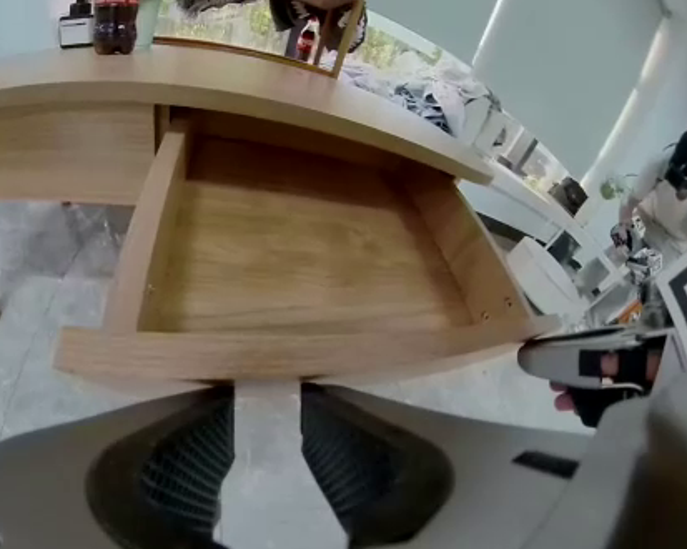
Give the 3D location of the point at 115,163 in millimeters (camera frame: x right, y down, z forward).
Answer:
(-204, -106, 158)

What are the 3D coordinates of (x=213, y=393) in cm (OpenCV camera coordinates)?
(-4.7, 4.7, 8.3)

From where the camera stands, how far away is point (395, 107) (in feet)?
1.574

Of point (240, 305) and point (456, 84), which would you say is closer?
point (240, 305)

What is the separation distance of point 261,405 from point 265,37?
133.6 centimetres

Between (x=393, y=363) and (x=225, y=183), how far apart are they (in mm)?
228

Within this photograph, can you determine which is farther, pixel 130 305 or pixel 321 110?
pixel 321 110

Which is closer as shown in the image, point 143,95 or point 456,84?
point 143,95

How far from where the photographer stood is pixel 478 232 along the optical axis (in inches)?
11.95

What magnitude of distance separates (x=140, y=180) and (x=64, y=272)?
464mm

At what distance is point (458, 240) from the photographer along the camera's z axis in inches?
12.86

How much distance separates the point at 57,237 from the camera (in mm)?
371

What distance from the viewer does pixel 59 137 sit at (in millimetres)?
109

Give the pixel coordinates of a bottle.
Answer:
[117,0]

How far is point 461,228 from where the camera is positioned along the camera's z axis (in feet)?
1.062

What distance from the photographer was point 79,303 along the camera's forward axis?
0.333 meters

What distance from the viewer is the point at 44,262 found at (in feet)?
1.050

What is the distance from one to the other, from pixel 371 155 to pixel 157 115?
1.010ft
